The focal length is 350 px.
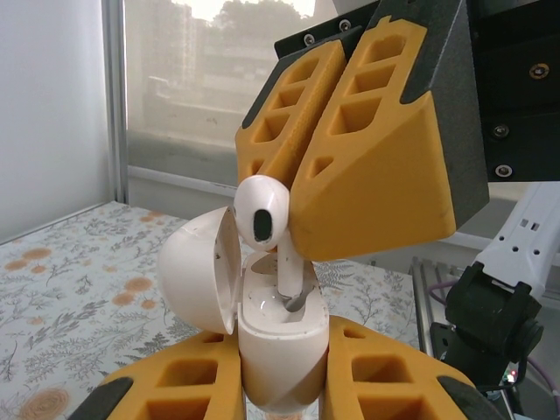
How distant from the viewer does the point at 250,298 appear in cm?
8.0

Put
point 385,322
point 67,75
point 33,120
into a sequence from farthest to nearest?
point 67,75, point 33,120, point 385,322

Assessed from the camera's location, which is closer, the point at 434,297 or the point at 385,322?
the point at 385,322

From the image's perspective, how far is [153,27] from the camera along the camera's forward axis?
2.560 feet

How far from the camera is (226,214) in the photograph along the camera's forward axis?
0.09 metres

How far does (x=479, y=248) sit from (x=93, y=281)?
740mm

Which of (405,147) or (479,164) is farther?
(479,164)

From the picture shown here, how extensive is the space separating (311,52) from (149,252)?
596mm

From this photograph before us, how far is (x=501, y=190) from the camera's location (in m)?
0.69

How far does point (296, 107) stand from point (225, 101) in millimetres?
750

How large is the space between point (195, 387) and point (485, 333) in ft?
1.28

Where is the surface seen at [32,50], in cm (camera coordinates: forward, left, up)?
(62.9, 44.9, 29.5)

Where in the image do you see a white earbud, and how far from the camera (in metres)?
(261, 210), 0.068 metres

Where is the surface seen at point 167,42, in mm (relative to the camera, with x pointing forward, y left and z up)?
(784, 249, 385)

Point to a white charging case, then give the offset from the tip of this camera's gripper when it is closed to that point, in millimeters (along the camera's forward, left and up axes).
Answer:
[280, 346], offset (-25, 1, 8)

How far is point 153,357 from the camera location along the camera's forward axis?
0.07 metres

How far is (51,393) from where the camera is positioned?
13.76 inches

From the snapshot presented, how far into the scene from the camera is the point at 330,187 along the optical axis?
0.230 ft

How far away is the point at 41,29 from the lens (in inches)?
25.00
